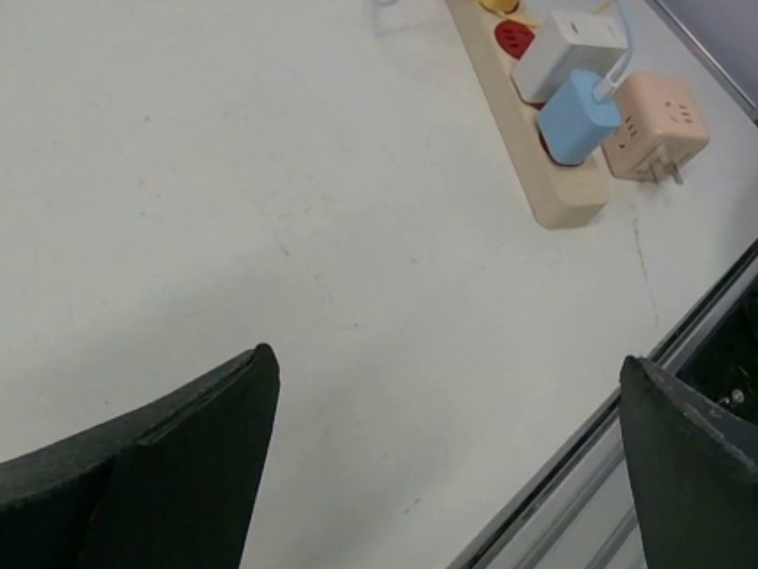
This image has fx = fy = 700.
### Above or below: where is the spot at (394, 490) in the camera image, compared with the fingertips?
below

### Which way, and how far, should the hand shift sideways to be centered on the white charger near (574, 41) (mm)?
63 right

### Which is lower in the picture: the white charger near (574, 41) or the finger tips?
the finger tips

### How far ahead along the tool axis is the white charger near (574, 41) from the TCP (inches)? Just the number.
12.2

